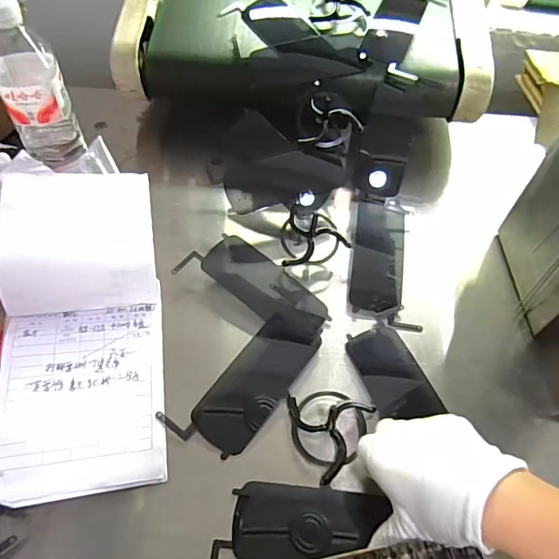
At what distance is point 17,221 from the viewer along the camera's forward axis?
1.547ft

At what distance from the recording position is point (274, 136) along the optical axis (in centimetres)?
58.0

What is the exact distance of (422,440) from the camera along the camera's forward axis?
34.6 cm

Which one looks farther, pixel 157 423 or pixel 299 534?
pixel 299 534

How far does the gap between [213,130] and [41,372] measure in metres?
0.357

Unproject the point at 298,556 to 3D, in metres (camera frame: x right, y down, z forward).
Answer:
(0.023, 0.327, 0.566)

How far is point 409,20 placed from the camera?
623 mm

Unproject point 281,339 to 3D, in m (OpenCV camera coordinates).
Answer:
(0.002, 0.067, 0.528)

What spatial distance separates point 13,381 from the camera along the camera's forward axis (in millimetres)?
444

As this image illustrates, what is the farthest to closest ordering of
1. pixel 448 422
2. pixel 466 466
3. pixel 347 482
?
pixel 347 482, pixel 448 422, pixel 466 466

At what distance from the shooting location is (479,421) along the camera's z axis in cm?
45.1

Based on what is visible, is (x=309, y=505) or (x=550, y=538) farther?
(x=309, y=505)

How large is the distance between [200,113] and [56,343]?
1.117ft

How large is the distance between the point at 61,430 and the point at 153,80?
0.439 metres

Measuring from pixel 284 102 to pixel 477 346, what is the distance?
1.209ft

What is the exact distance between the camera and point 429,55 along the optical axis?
59.4 centimetres

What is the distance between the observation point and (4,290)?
0.454 meters

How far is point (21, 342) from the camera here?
46.4 centimetres

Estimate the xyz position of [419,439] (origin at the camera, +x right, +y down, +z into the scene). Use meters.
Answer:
(0.104, 0.119, 0.350)

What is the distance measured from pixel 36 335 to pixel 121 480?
16.9cm

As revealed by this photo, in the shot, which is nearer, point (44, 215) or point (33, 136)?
point (44, 215)

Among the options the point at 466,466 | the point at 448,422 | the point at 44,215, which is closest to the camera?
the point at 466,466

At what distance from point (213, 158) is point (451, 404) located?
43.1 centimetres
